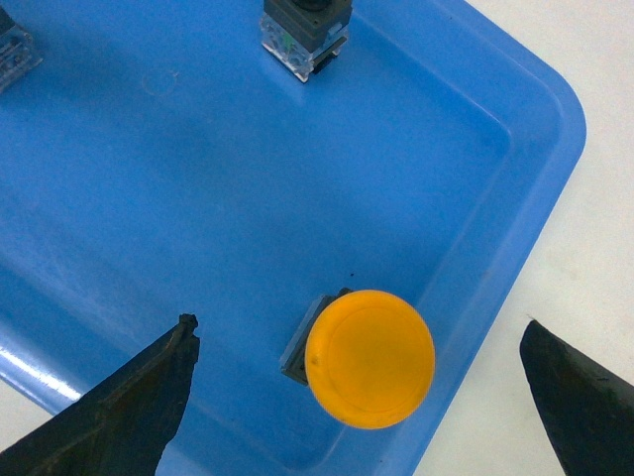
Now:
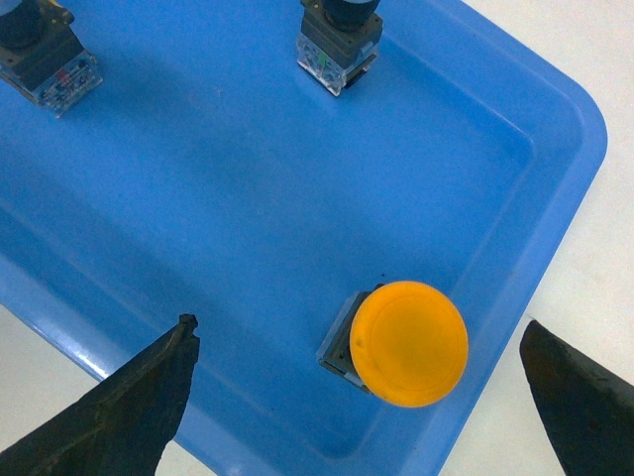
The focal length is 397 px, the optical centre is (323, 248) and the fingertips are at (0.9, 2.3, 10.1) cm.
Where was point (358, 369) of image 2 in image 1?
[313, 390]
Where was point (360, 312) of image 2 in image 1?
[317, 325]
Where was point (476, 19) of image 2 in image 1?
[454, 1]
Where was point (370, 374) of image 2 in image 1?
[327, 395]
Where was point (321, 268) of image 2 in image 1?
[287, 268]
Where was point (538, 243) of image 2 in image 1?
[514, 240]
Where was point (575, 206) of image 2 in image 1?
[552, 201]
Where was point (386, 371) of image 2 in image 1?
[344, 392]
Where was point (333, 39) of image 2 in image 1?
[297, 19]
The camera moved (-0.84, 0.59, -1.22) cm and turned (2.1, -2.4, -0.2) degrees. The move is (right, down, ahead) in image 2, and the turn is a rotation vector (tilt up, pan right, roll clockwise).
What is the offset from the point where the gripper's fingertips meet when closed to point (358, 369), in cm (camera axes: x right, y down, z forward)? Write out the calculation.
In image 1: (313, 390)
Lens distortion: small
Corrected for the turn = (313, 390) rotated by (-2.1, 2.4, 0.2) degrees = (329, 407)
Disparity in y = 407 - 369 = 38 px
Pixels from centre = 407 - 248 = 159 px
Depth = (focal length × move down - pixels from centre × move ahead) / disparity = (397 × 0.59 - 159 × (-1.22)) / 38 = (234.23 - (-193.98)) / 38 = 428.21 / 38 = 11.3 cm
Right of the camera = (x - centre x) × depth / focal length = (358 - 323) × 11.3 / 397 = 1.0 cm
Down from the camera = (y - centre y) × depth / focal length = (369 - 248) × 11.3 / 397 = 3.4 cm
Offset = (right, down, depth) - fingertips = (1.0, 3.4, 11.3) - (0.9, 2.3, 10.1) = (0.1, 1.1, 1.2) cm
Between the fingers? maybe
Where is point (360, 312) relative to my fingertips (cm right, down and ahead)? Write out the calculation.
In image 1: (317, 325)
Lens distortion: small
Corrected for the turn = (317, 325) rotated by (-2.1, 2.4, 0.2) degrees = (333, 340)
Disparity in y = 340 - 312 = 28 px
Pixels from centre = 340 - 248 = 92 px
Depth = (focal length × move down - pixels from centre × move ahead) / disparity = (397 × 0.59 - 92 × (-1.22)) / 28 = (234.23 - (-112.24)) / 28 = 346.47 / 28 = 12.4 cm
Right of the camera = (x - centre x) × depth / focal length = (360 - 323) × 12.4 / 397 = 1.2 cm
Down from the camera = (y - centre y) × depth / focal length = (312 - 248) × 12.4 / 397 = 2.0 cm
Offset = (right, down, depth) - fingertips = (1.2, 2.0, 12.4) - (0.9, 2.3, 10.1) = (0.3, -0.3, 2.3) cm
Between the fingers? no
